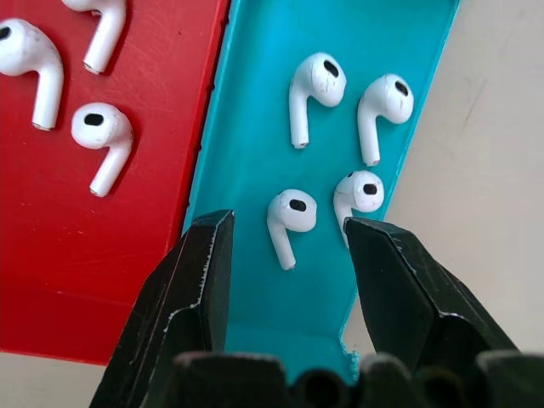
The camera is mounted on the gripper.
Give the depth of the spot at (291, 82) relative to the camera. 0.113 m.
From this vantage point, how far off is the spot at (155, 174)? 0.117 m.
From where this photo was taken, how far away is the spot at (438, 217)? 0.136 m.
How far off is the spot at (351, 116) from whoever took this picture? 0.121 m.
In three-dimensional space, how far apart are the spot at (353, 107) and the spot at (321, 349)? 0.094 m.
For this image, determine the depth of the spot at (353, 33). 0.114 m.
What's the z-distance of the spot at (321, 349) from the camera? 0.133 m.
